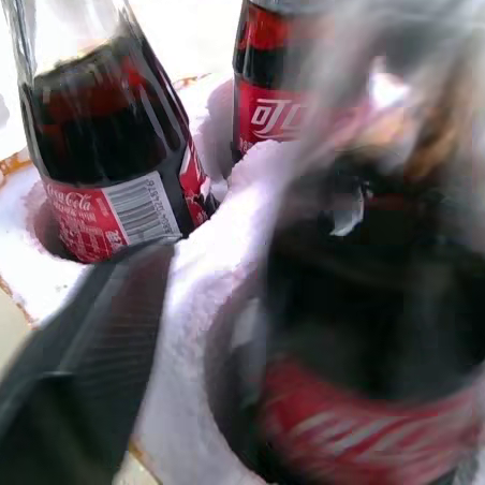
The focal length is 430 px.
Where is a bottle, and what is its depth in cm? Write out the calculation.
Location: (112, 147)
Edges: (25, 125), (167, 77)
Span in pixels = sqrt((167 - 25)**2 + (125 - 77)**2) = 150 px
Actual span ~ 4.5 cm
Distance from the camera = focal length * actual span / span in pixels = 430 * 4.5 / 150 = 12.9 cm
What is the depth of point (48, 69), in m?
0.117
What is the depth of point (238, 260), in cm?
10.0
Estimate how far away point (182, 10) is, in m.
0.278
